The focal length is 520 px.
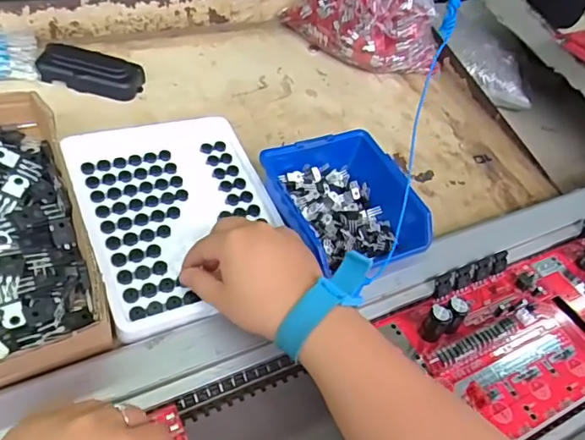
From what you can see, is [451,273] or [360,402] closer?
[360,402]

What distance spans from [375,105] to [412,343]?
13.21 inches

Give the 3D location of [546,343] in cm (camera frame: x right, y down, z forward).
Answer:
(21.6, 10.5, 44.3)

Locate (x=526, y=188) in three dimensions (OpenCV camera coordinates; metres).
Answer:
(0.275, -0.037, 0.611)

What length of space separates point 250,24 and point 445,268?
439 millimetres

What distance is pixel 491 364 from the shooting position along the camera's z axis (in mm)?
421

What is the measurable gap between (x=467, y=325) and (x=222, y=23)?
0.484 m

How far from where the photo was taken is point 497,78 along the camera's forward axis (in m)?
0.861

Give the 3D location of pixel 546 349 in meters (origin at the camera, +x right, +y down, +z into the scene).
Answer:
(0.214, 0.109, 0.439)

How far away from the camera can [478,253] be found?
1.601 feet

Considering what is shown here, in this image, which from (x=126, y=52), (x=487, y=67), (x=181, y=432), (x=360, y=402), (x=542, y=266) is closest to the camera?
(x=360, y=402)

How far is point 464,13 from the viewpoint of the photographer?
35.96 inches

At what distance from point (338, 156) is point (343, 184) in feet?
0.100

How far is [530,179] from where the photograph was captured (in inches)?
24.31

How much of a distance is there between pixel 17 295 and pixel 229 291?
137 mm

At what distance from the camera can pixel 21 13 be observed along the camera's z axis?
55.9 centimetres

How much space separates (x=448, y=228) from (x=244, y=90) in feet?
0.920

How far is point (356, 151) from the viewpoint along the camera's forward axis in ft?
1.694

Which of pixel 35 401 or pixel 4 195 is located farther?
pixel 4 195

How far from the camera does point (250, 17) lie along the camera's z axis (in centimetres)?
69.7

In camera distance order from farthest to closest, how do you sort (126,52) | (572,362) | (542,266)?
1. (126,52)
2. (542,266)
3. (572,362)

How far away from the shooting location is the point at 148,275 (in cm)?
40.9

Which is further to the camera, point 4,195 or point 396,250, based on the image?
point 396,250
